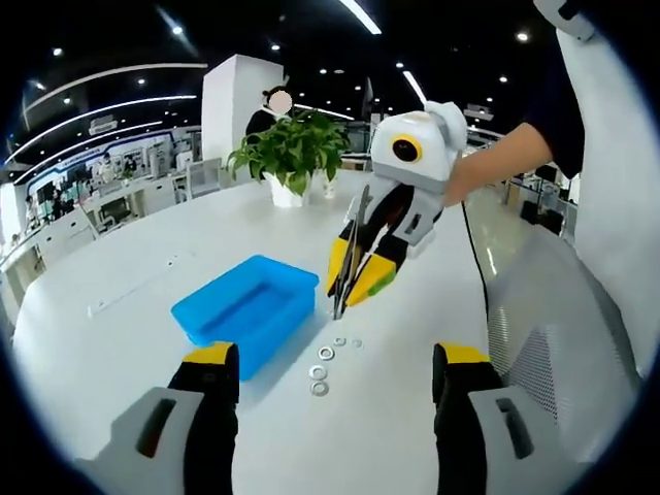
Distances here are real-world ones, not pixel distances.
Pixel (242,178) lies at a distance from pixel (295,216) of about 2357 mm.
Measured point to point, pixel (480,136) and pixel (363,426) are 6523 mm apart.
Measured from the camera, pixel (295,216) is 662 mm away.
In camera coordinates, pixel (242,178) has a depth of 2592 mm.
The distance between the lens and pixel (245,395) is 172 mm.
